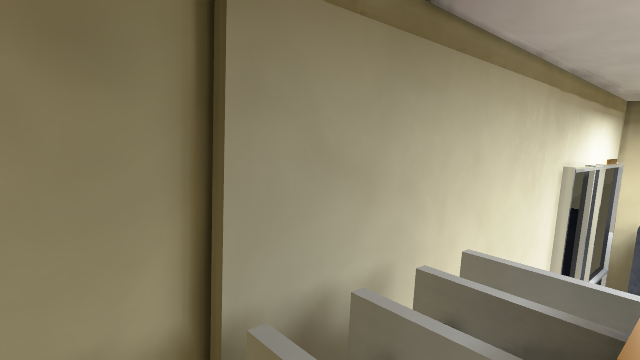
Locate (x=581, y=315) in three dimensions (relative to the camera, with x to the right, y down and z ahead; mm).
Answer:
(572, 296, 808)

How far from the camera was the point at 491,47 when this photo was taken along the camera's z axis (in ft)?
5.14

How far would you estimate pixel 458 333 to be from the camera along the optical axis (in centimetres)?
58.0

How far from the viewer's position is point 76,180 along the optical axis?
62.6 centimetres

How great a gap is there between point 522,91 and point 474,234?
700 mm

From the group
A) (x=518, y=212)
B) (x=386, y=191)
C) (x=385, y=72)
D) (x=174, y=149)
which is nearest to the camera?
(x=174, y=149)

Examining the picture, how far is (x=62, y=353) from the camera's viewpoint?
645 millimetres

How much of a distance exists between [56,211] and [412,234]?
0.96m

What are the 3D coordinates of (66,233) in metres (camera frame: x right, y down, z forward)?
(-0.430, 0.091, 0.626)

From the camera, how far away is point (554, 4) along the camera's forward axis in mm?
1196

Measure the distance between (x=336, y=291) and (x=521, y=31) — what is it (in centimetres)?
129.6

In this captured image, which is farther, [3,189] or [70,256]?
[70,256]

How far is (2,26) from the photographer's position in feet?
1.77

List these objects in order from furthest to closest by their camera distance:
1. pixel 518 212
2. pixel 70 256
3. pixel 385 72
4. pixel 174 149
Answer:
pixel 518 212, pixel 385 72, pixel 174 149, pixel 70 256

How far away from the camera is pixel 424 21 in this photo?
122.7 centimetres

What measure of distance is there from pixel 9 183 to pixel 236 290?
1.431ft

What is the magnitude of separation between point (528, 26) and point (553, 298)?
108.5 cm

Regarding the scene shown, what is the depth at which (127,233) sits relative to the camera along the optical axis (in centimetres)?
69.1

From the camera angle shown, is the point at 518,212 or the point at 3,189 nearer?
the point at 3,189

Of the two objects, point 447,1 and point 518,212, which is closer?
point 447,1

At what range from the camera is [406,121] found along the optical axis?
3.653ft

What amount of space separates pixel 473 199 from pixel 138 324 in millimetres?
1247

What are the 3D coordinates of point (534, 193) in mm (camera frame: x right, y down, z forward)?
(1133, 71, 1950)
